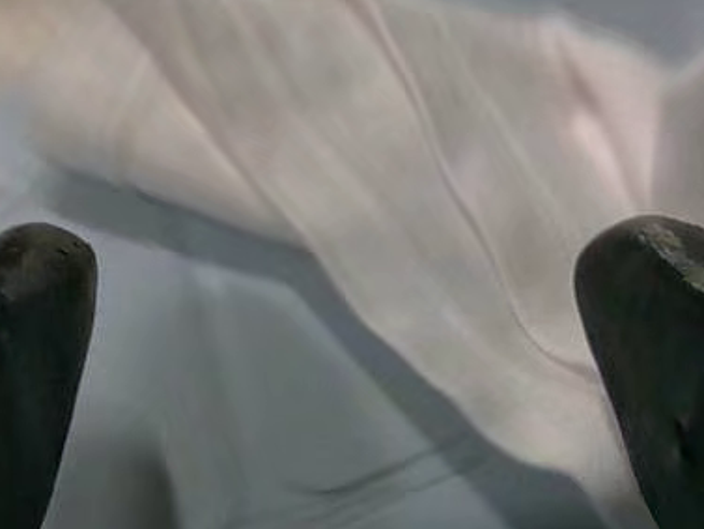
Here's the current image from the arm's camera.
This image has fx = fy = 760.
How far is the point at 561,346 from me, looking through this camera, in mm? 113 mm
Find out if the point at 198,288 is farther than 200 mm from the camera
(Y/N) N
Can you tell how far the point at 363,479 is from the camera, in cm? 12.5 cm
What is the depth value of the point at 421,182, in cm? 12.8 cm
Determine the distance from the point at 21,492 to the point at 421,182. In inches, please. 3.1 in
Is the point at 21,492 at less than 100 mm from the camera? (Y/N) Y
